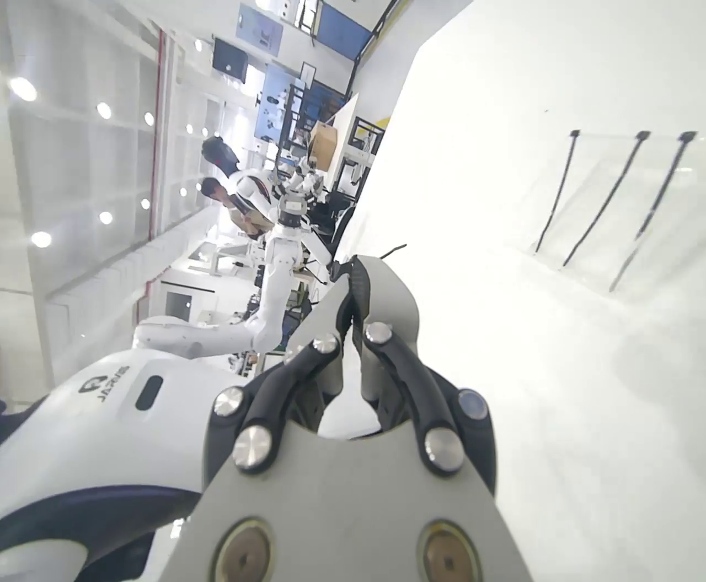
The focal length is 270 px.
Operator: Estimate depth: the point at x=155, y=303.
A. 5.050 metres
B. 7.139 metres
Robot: A
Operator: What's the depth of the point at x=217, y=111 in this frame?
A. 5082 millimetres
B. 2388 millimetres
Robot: A
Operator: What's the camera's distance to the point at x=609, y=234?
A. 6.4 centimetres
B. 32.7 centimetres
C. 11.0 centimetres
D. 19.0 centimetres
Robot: D
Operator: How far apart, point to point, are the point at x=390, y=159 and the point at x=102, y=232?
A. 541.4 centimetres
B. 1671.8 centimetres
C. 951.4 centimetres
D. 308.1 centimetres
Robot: A
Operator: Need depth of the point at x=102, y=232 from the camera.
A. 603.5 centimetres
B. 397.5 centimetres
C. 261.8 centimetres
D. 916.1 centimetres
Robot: B
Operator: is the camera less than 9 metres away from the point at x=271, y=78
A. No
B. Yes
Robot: B
